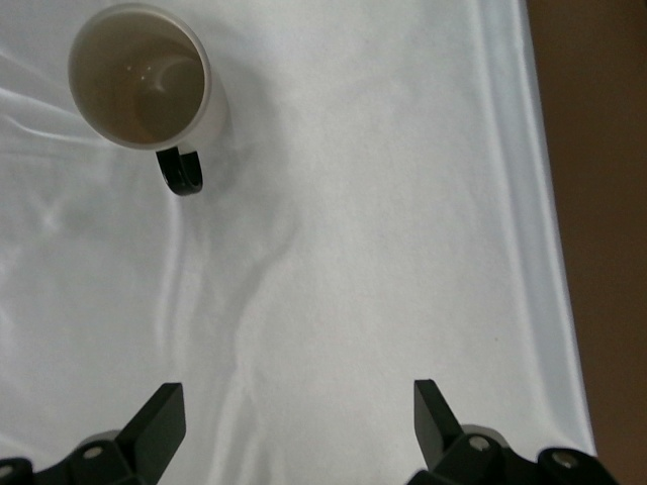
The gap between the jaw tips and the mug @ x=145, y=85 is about 29.8 cm.
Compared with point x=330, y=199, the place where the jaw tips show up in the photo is lower.
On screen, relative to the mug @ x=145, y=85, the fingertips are lower.
